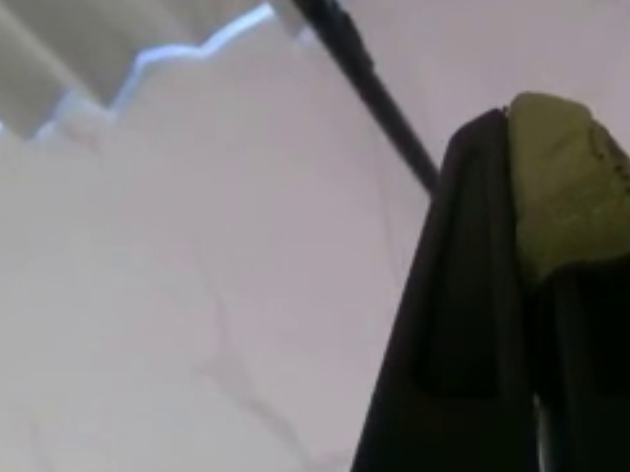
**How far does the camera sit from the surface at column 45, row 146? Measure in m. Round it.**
1.6 metres

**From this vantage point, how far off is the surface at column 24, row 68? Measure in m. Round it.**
1.5 metres

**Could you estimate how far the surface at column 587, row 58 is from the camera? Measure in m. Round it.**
1.2 metres

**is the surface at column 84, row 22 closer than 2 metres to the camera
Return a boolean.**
true

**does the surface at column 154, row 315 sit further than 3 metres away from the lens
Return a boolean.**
false

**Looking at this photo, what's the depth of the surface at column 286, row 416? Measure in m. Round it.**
1.1 metres

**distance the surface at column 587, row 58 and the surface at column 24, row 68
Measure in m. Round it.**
1.0 metres

